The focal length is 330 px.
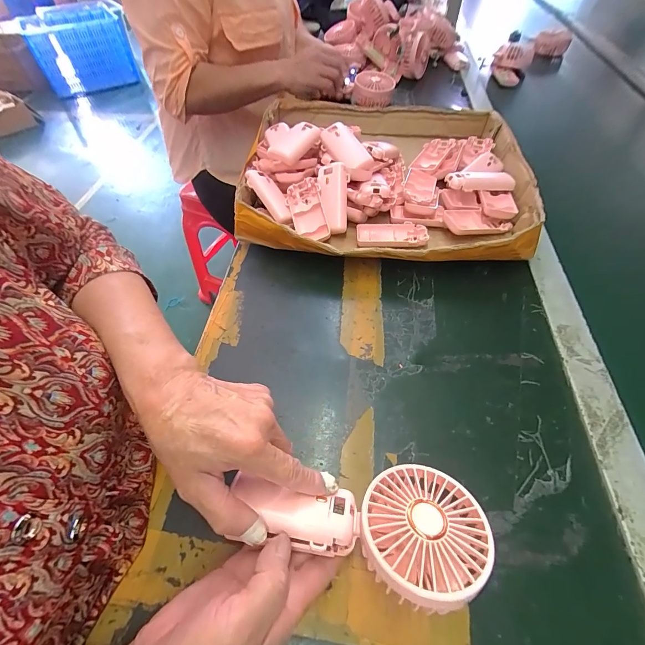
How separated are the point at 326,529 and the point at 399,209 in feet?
1.465

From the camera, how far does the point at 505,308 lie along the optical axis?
0.399 metres

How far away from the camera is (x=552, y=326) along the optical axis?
38.4 cm

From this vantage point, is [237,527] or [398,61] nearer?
[237,527]

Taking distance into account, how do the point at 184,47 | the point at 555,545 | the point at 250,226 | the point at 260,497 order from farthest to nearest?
the point at 184,47, the point at 250,226, the point at 555,545, the point at 260,497

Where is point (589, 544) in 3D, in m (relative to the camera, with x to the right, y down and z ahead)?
(0.211, 0.176, 0.264)

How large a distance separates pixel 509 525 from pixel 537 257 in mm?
347

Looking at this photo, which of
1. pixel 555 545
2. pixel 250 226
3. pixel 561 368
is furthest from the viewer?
pixel 250 226

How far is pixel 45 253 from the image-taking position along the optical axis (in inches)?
10.19

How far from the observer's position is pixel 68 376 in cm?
20.2

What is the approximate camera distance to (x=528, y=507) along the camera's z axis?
11.00 inches

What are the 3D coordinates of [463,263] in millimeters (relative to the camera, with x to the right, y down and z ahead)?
(186, -78, 442)

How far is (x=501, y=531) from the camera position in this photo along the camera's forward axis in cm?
27.0

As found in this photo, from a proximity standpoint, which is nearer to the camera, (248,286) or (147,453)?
(147,453)

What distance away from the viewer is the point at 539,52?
38.79 inches

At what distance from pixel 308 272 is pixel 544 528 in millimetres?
356

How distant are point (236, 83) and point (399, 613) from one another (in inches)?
33.67

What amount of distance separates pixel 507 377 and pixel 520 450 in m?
0.076

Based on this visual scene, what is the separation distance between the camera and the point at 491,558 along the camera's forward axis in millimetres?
213

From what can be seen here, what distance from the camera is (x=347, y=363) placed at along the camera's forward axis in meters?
0.364

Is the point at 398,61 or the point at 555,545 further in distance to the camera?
the point at 398,61

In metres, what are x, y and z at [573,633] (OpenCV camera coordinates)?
(0.175, 0.217, 0.233)

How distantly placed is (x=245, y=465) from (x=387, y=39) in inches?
41.41
